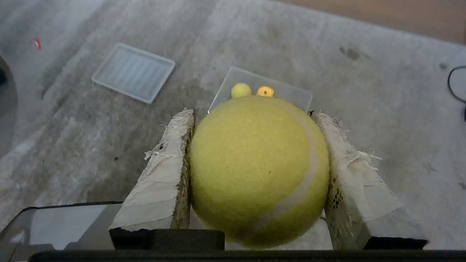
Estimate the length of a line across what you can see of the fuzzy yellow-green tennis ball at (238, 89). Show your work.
Real size ≈ 6.0 cm
Edge pixels: (231, 91), (250, 88)
Size in pixels = sqrt((250 - 231)^2 + (91 - 88)^2) = 19 px
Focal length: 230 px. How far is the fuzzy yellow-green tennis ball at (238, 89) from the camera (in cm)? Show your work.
Distance from the camera = focal length * real size / size in pixels = 230 * 6.0 / 19 = 72.6 cm
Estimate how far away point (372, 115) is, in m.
0.715
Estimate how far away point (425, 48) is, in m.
0.783
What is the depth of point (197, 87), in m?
0.806
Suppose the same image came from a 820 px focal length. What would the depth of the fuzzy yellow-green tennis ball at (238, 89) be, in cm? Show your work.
Distance from the camera = focal length * real size / size in pixels = 820 * 6.0 / 19 = 258.9 cm
